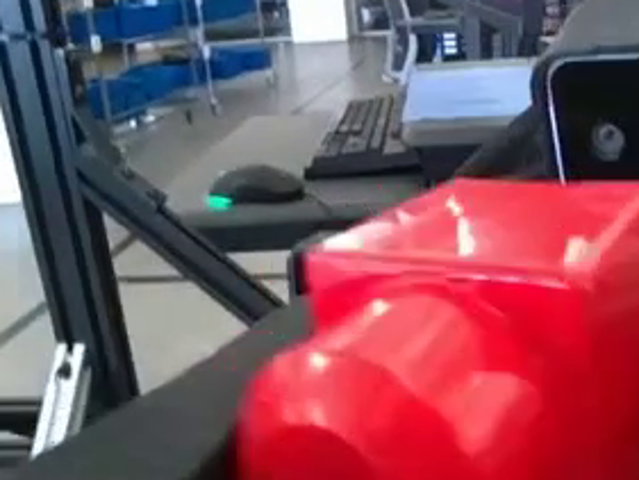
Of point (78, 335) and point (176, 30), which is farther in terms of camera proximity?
point (176, 30)

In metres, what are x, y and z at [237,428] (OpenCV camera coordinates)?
(-0.007, 0.018, 0.073)

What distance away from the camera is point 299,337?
0.295 ft

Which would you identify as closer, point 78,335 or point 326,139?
point 78,335

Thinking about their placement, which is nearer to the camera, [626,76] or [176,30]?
[626,76]

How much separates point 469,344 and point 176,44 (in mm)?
5348

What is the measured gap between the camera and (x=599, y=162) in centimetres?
16.1

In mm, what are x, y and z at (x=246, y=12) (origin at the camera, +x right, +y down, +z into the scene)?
(-475, -1541, 4995)

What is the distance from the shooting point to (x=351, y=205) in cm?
88.4

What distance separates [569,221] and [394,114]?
1.088 m

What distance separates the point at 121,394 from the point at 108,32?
4.702 meters

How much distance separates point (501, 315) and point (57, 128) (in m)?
0.436

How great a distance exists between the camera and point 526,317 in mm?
77

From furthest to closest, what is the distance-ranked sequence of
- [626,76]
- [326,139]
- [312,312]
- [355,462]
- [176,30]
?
1. [176,30]
2. [326,139]
3. [626,76]
4. [312,312]
5. [355,462]

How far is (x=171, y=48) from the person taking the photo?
5166 mm

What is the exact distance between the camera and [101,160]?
47.5cm

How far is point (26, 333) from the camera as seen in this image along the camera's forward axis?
2722 mm

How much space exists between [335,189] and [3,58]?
520 mm

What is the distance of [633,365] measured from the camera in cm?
8.4

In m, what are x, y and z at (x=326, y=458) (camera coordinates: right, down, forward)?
(0.001, 0.019, 0.066)

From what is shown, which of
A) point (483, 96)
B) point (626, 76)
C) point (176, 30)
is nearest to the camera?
point (626, 76)

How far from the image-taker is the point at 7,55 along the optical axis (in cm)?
45.8

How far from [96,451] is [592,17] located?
0.147 metres
